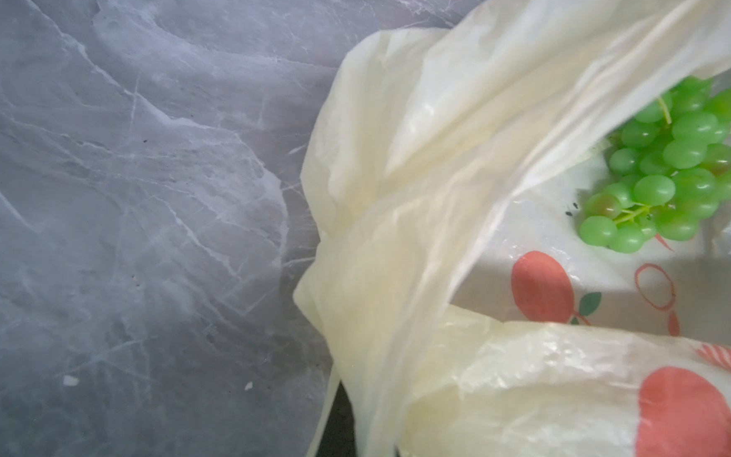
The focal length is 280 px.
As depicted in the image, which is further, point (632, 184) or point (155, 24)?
point (632, 184)

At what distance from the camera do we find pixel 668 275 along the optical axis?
0.20 m

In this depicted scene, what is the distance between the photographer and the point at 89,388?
11.2cm

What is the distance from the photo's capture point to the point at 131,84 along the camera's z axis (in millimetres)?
156

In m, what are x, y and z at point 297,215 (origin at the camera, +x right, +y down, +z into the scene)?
(-0.037, -0.007, 0.153)

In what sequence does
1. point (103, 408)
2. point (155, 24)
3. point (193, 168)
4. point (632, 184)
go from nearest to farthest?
1. point (103, 408)
2. point (193, 168)
3. point (155, 24)
4. point (632, 184)

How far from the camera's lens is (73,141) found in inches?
5.50

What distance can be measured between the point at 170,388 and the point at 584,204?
0.27 m

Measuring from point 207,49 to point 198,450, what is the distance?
0.20 metres

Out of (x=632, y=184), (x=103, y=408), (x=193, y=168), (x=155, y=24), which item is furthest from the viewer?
(x=632, y=184)

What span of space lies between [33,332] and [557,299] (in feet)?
0.88

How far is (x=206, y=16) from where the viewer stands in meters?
0.18

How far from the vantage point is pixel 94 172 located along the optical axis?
137 mm

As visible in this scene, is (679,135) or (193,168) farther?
(679,135)

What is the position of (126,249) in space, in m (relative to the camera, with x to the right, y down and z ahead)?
(-0.113, 0.009, 0.130)

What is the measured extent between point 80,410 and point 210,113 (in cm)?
14.2

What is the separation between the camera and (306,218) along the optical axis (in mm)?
153

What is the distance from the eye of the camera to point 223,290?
0.438 feet

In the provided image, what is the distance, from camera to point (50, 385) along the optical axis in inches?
4.32

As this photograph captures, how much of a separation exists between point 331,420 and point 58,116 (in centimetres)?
19.4

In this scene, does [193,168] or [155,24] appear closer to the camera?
[193,168]

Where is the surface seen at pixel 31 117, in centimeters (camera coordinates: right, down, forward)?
(-17.1, -5.4, 13.9)

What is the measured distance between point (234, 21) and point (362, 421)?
0.742 ft
